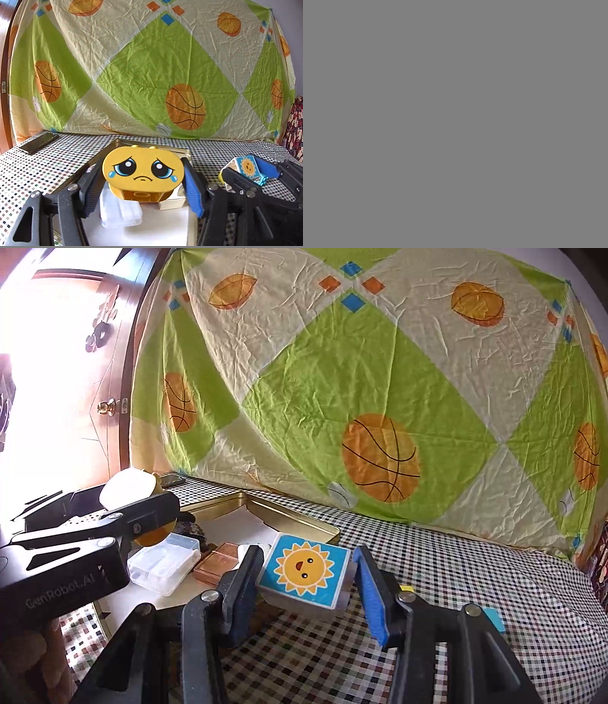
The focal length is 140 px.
> Of pixel (116,230) and pixel (162,52), which has the smaller depth? Tell me briefly.
Pixel (116,230) is nearer.
> Pixel (109,47) to the yellow sad-face box seen at (143,171), how far? Tell me briefly.
I get 0.418 metres.
> When you look at this picture and think about how far things are from the camera, which would you say is nearer, the yellow sad-face box seen at (143,171) or pixel (91,189)? Tell me briefly.
It looks like pixel (91,189) is nearer.
